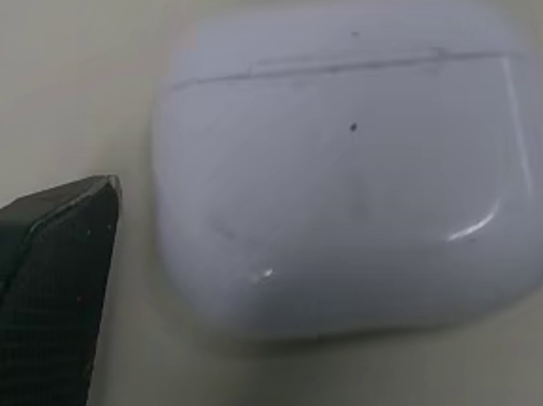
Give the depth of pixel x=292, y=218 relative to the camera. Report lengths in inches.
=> 3.2 inches
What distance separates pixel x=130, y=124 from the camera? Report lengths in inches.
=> 4.1 inches
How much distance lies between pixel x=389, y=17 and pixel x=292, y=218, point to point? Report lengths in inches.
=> 1.1 inches
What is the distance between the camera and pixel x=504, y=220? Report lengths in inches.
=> 3.2 inches
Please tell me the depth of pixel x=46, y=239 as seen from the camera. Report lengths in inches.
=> 3.0 inches
